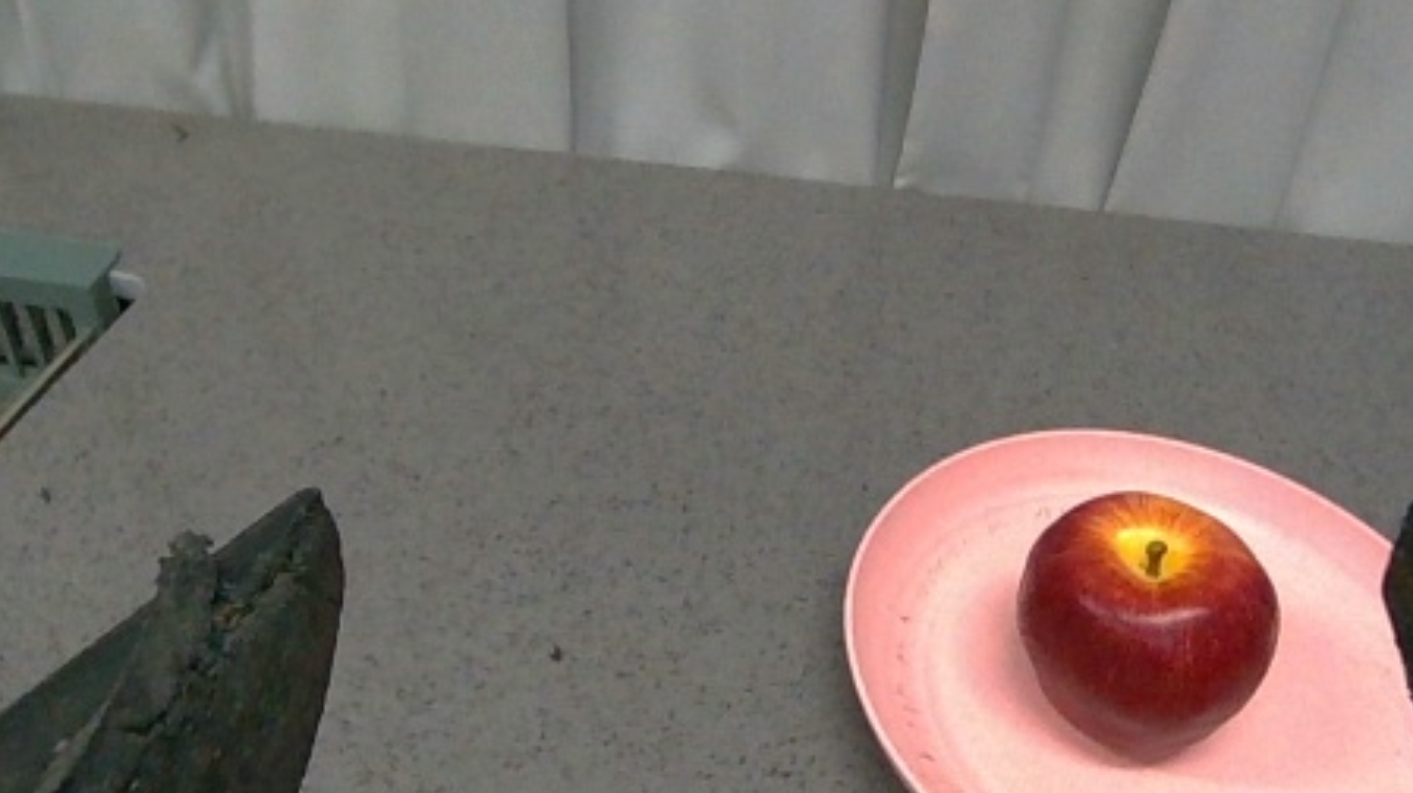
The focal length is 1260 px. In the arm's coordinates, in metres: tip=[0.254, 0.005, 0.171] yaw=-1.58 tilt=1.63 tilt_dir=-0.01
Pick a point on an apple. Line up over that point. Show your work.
Apple: at (1147, 621)
Where the gripper would land: below the picture
Gap right in the picture ≈ 0.121 m
Gap up in the picture ≈ 0.217 m
Picture right, in the arm's axes = (cos(yaw), sin(yaw)) = (cos(-1.58), sin(-1.58)) = (-0.009, -1.000)
Picture up, in the arm's axes = (-sin(yaw), cos(yaw)) = (1.000, -0.009)
Move = gap right · picture right + gap up · picture up = 0.121 · (-0.009, -1.000) + 0.217 · (1.000, -0.009) = (0.216, -0.123) m
New position = tip + move = (0.254, 0.005) + (0.216, -0.123) = (0.470, -0.118) m
Length of the move = √(0.216² + (-0.123)²) = 0.249 m
Lined up to begin with (within 0.02 m)? 0.249 ≥ 0.02, so no
